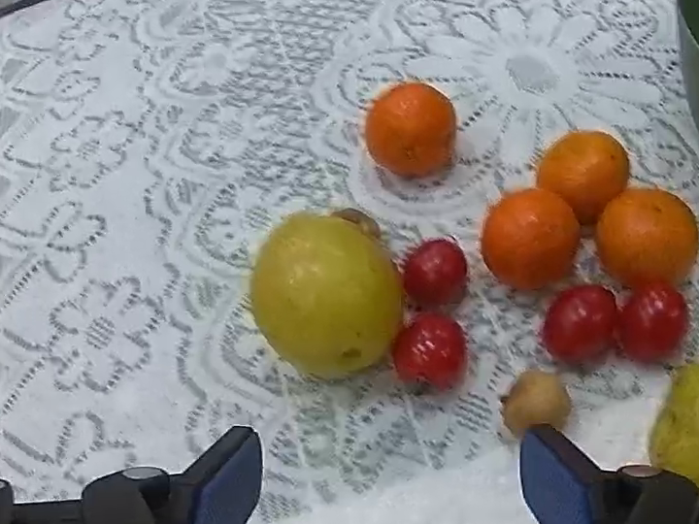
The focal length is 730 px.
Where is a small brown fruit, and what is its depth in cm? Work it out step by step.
Location: (539, 398)
Edges: (502, 408), (568, 394)
Apparent span = √((568 - 502)² + (408 - 394)²) = 67 px
Physical span ≈ 2.6 cm
Depth = focal length · physical span / apparent span = 730 · 2.6 / 67 = 28.3 cm
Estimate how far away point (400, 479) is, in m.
0.280
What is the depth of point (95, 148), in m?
0.424
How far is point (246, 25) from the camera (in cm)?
48.4
